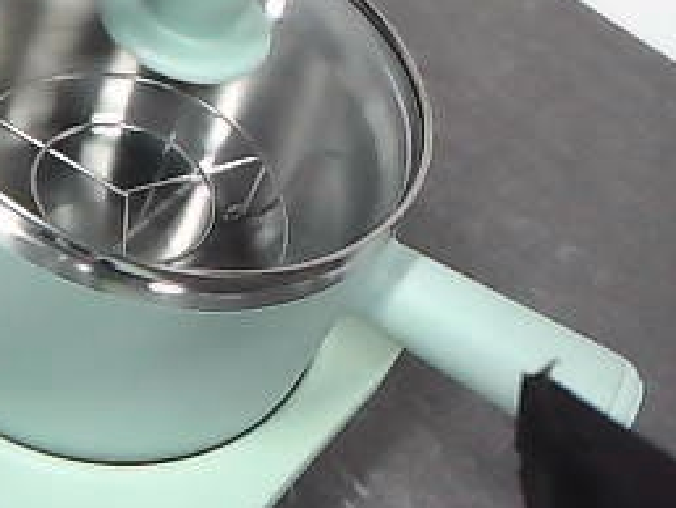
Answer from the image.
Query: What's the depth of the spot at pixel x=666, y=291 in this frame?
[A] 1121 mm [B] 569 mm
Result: B
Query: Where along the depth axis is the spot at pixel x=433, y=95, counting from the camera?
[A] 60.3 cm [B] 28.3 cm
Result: A
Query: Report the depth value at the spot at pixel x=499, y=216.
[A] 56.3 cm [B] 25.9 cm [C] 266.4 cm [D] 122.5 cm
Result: A
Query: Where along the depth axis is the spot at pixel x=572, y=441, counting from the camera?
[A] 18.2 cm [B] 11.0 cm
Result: B
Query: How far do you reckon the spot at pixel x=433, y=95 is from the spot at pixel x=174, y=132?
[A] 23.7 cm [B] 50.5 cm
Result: A
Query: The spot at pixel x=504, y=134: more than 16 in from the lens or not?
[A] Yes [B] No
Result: A
